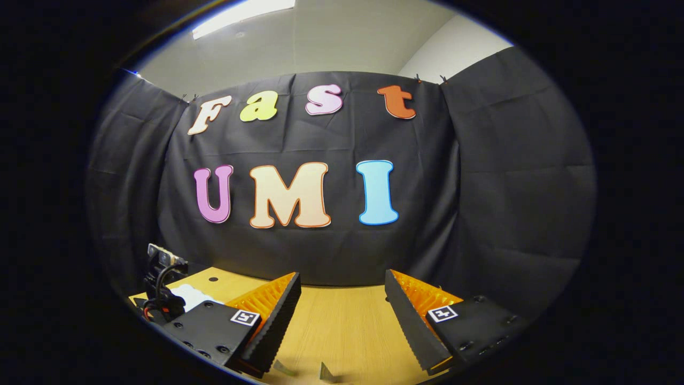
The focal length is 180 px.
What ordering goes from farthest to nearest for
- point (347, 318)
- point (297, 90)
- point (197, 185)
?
point (297, 90), point (197, 185), point (347, 318)

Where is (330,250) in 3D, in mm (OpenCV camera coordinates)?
(-51, 249, 673)

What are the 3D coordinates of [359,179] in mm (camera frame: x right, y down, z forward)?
(70, -83, 699)

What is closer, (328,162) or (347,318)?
(347,318)

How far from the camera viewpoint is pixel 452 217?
2.343 ft

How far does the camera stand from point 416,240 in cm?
70.1

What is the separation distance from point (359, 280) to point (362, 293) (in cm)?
7.2

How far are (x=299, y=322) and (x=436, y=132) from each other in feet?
3.522

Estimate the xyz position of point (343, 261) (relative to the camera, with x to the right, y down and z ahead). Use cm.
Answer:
(0.2, 30.9, 67.8)

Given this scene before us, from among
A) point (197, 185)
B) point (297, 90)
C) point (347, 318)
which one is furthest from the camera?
point (297, 90)

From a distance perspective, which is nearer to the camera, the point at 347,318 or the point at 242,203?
the point at 347,318

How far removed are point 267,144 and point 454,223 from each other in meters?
0.985

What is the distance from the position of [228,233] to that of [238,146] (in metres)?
0.463

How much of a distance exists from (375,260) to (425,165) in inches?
20.63

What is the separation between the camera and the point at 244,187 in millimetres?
655

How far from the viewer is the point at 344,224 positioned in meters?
0.678

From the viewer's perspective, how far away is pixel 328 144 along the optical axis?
0.704 metres

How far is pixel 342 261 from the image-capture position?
2.223 ft

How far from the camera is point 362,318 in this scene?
0.453 metres

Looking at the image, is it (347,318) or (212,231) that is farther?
(212,231)

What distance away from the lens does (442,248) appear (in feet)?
2.323

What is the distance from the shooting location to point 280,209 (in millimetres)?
661

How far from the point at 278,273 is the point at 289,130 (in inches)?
29.19
